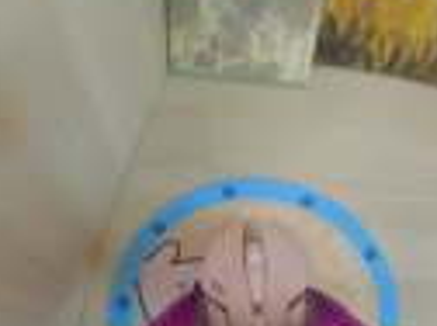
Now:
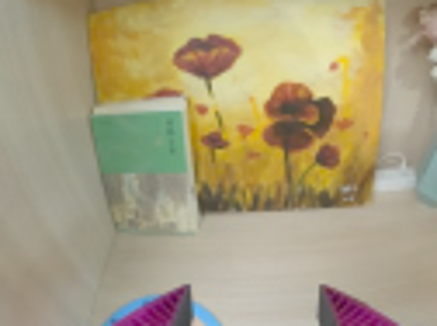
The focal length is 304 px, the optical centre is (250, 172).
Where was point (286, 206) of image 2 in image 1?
[427, 77]
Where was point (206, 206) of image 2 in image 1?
[323, 51]
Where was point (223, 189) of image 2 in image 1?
[356, 29]
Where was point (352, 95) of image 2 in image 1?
out of view
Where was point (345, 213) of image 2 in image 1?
out of view
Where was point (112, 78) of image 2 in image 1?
out of view
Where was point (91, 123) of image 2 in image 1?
out of view
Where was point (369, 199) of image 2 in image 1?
out of view
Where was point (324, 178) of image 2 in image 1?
out of view
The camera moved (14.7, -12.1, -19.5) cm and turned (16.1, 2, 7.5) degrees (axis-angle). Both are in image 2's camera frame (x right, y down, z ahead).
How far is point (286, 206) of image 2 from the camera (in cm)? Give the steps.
Match in image 1: (427, 77)
Lens distortion: too large to triangulate
Estimated depth ~ 57.2 cm
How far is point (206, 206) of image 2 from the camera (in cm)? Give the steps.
Match in image 1: (323, 51)
Lens distortion: too large to triangulate
Estimated depth ~ 57.6 cm
